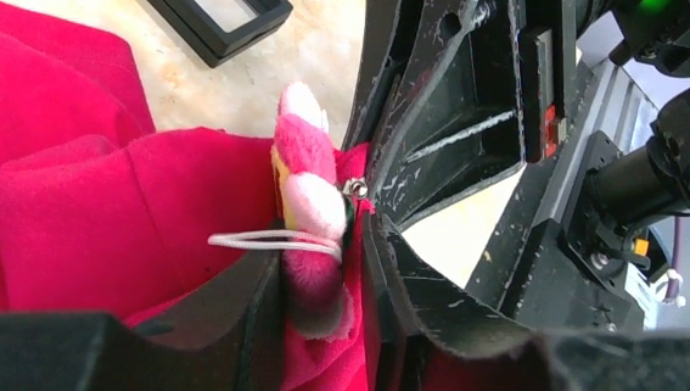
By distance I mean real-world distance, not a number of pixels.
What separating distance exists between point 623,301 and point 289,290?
1.289 ft

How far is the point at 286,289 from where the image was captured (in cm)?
11.9

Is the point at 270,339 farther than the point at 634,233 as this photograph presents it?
No

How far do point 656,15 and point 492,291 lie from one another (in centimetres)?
19.5

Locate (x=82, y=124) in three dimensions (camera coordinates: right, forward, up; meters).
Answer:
(-0.103, 0.200, 0.027)

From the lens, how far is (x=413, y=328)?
79 millimetres

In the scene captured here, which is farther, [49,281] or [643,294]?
[643,294]

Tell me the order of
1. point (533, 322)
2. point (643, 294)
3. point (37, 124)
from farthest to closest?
point (643, 294) → point (533, 322) → point (37, 124)

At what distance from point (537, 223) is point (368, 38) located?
0.295 m

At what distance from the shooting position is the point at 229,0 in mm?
323

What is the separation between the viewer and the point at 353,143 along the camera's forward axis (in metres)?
0.179

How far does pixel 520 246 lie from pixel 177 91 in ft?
0.901

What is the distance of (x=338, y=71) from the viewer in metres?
0.359

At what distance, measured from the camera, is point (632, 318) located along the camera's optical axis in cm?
42.6

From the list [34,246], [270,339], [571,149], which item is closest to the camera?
[270,339]

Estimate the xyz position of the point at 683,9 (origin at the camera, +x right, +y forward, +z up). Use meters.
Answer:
(0.150, 0.229, 0.082)

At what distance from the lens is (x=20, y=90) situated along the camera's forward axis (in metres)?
0.191

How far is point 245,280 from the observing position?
0.100 meters

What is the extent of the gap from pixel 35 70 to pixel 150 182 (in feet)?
0.309

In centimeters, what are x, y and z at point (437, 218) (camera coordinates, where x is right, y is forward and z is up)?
(6.0, 35.1, -1.5)

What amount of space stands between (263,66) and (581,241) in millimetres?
289

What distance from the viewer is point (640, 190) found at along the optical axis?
0.438 meters
